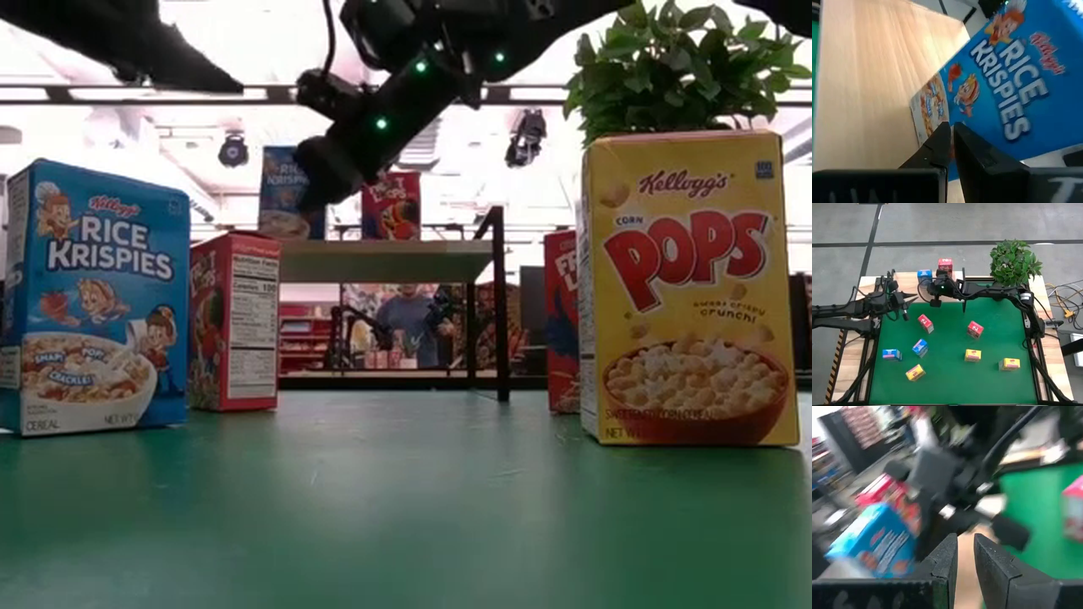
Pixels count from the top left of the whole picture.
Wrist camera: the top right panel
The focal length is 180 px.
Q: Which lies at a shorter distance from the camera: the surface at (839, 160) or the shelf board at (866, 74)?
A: the surface at (839, 160)
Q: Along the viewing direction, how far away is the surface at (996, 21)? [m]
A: around 0.096 m
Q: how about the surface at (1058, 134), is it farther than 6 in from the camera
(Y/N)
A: N
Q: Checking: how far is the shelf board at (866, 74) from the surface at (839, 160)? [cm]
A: around 7.2 cm
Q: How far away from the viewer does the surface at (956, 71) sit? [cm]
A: around 11.5 cm
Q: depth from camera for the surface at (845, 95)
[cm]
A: around 13.3 cm
